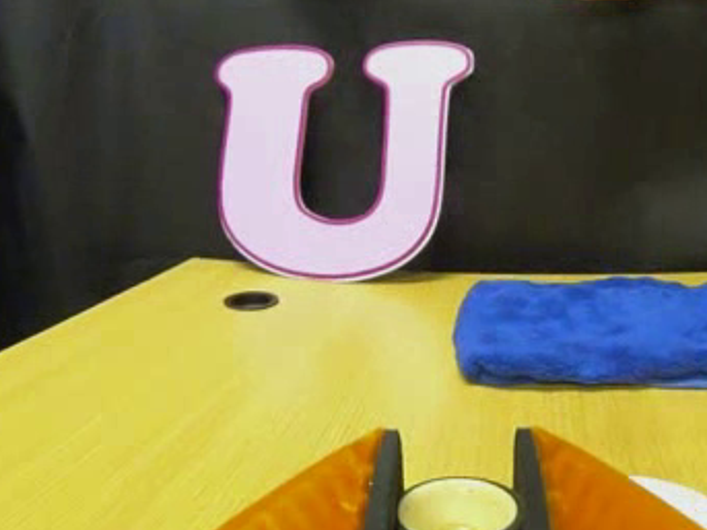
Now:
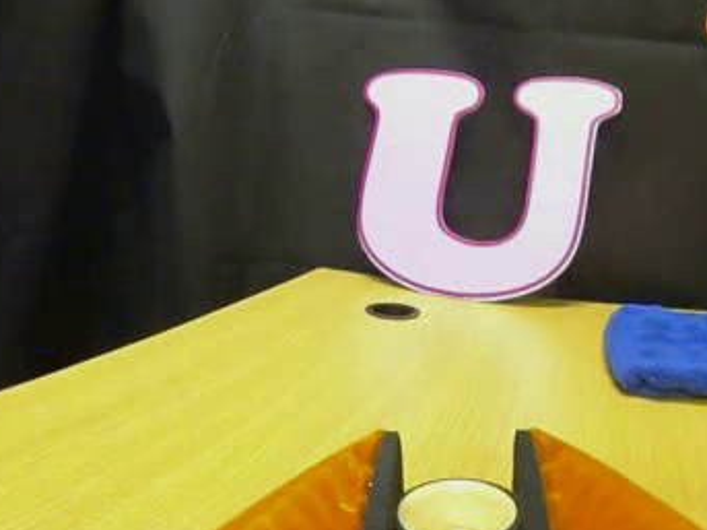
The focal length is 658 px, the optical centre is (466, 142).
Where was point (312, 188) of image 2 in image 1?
[170, 177]
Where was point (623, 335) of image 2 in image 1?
[472, 316]
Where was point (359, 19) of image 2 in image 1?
[205, 0]
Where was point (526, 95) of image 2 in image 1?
[376, 64]
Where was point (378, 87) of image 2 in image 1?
[228, 68]
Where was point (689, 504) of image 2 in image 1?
hidden
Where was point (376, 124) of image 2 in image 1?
[229, 107]
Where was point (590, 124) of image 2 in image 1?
[443, 88]
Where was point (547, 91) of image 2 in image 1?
[397, 58]
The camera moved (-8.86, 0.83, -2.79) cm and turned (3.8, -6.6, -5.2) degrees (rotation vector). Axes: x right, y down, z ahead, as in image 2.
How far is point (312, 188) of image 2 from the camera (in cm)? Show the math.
In image 1: (170, 177)
Lens distortion: too large to triangulate
Depth by eye ≈ 85.8 cm
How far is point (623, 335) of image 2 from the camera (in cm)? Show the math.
In image 1: (472, 316)
Lens distortion: too large to triangulate
Depth by eye ≈ 54.5 cm
